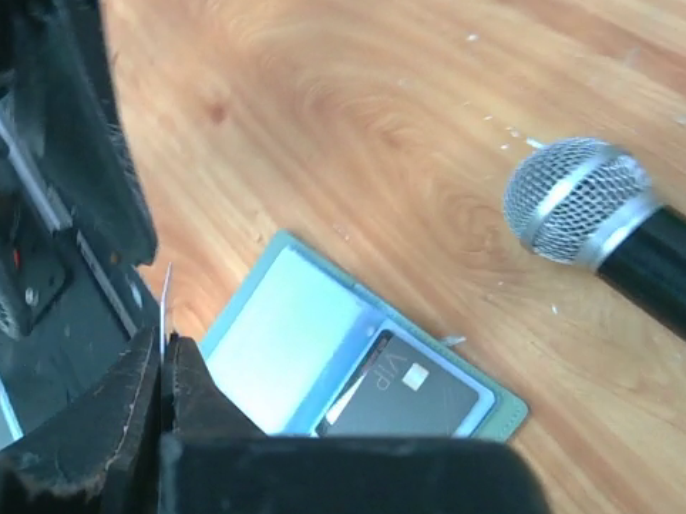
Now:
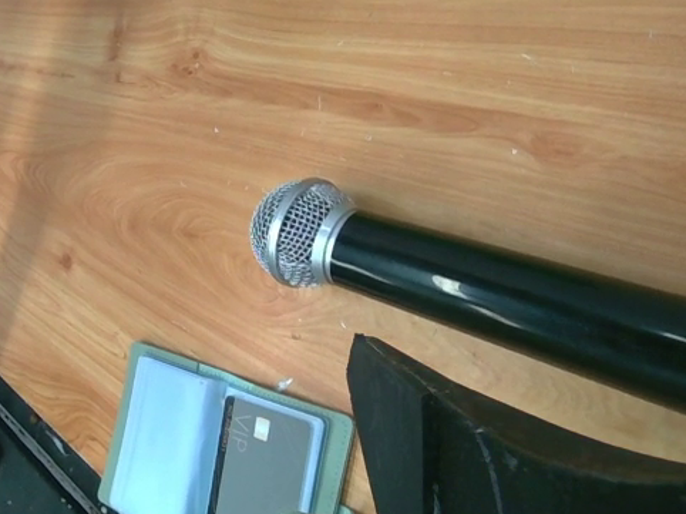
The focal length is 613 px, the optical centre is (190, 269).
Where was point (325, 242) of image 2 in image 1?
[616, 226]
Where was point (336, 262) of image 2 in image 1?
[620, 254]
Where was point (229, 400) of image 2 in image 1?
[385, 334]
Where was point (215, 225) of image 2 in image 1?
[429, 144]
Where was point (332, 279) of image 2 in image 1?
[597, 267]
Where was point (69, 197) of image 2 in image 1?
[243, 43]
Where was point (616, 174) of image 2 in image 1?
out of view
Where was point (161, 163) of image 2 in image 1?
[382, 48]
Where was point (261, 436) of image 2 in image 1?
[411, 383]
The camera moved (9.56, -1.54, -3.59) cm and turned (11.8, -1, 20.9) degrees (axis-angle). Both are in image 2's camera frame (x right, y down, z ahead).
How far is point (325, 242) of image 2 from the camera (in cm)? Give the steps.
Same point in image 1: (616, 226)
Lens distortion: small
With the camera's turn undone = (616, 226) rotated by (-11.8, 1, -20.9) degrees = (603, 199)
Parallax in x = 603 - 325 = 278 px
Pixels from centre = 603 - 190 = 413 px
Depth = (focal length * move right - pixels from centre * move ahead) / parallax = (613 * 9.56 - 413 * (-3.59)) / 278 = (5860.28 - (-1482.67)) / 278 = 7342.95 / 278 = 26.4 cm
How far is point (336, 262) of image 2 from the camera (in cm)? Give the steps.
Same point in image 1: (620, 254)
Lens distortion: small
With the camera's turn undone = (620, 254) rotated by (-11.8, 1, -20.9) degrees = (620, 223)
Parallax in x = 620 - 336 = 284 px
Pixels from centre = 620 - 190 = 430 px
Depth = (focal length * move right - pixels from centre * move ahead) / parallax = (613 * 9.56 - 430 * (-3.59)) / 284 = (5860.28 - (-1543.7)) / 284 = 7403.98 / 284 = 26.1 cm
